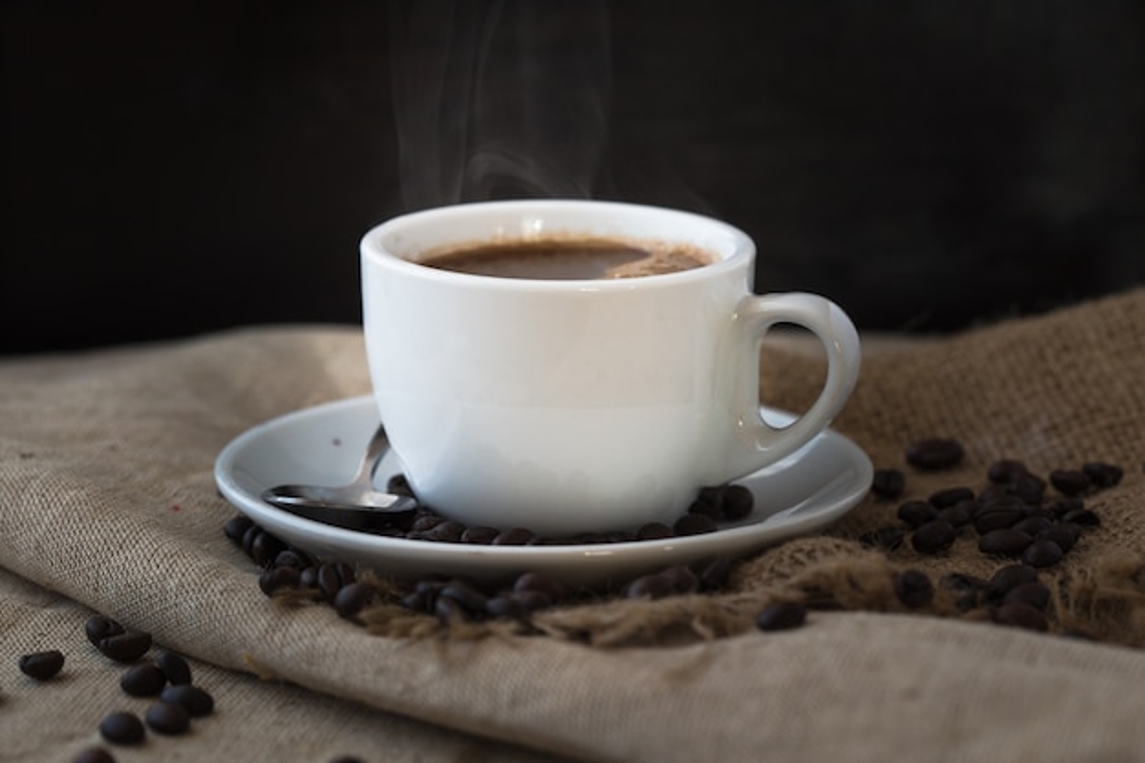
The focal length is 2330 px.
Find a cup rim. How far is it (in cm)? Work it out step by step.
Position in the image: (555, 207)
Endpoints: (361, 240), (752, 244)
Size in pixels = sqrt((752 - 361)^2 + (244 - 240)^2) = 391 px
True size ≈ 9.4 cm
Distance from the camera = focal length * true size / size in pixels = 2330 * 9.4 / 391 = 56.0 cm
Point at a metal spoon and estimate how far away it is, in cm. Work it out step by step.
Position in the image: (346, 496)
Endpoints: (264, 500), (412, 498)
Size in pixels = sqrt((412 - 264)^2 + (500 - 498)^2) = 148 px
True size ≈ 3.5 cm
Distance from the camera = focal length * true size / size in pixels = 2330 * 3.5 / 148 = 55.1 cm
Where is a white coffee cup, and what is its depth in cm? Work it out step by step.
Position in the image: (580, 368)
Endpoints: (368, 357), (851, 386)
Size in pixels = sqrt((851 - 368)^2 + (386 - 357)^2) = 484 px
True size ≈ 11.0 cm
Distance from the camera = focal length * true size / size in pixels = 2330 * 11.0 / 484 = 53.0 cm
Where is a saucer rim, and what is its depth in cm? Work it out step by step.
Position in the image: (538, 555)
Endpoints: (220, 489), (840, 516)
Size in pixels = sqrt((840 - 220)^2 + (516 - 489)^2) = 621 px
True size ≈ 13.5 cm
Distance from the camera = focal length * true size / size in pixels = 2330 * 13.5 / 621 = 50.7 cm
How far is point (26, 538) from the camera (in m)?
0.543
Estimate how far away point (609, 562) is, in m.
0.497
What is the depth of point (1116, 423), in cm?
61.5
